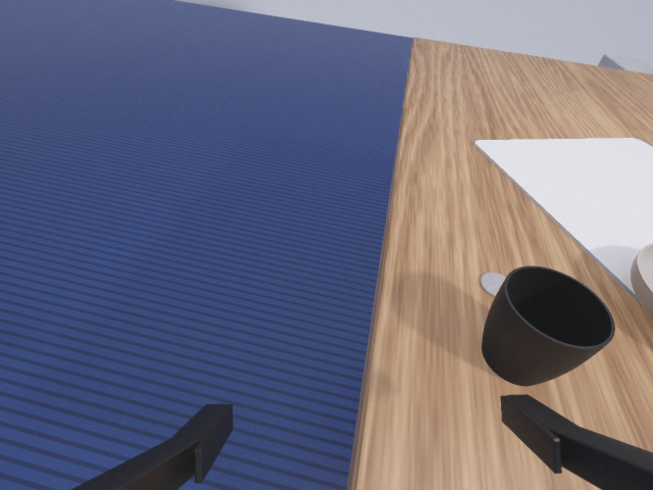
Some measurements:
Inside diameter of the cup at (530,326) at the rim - 47 mm
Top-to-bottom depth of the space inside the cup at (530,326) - 46 mm
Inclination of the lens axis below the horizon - 42°
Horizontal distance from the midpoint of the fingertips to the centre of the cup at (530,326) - 109 mm
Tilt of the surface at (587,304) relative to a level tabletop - 88°
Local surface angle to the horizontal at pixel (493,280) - 0°
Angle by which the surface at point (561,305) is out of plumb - 5°
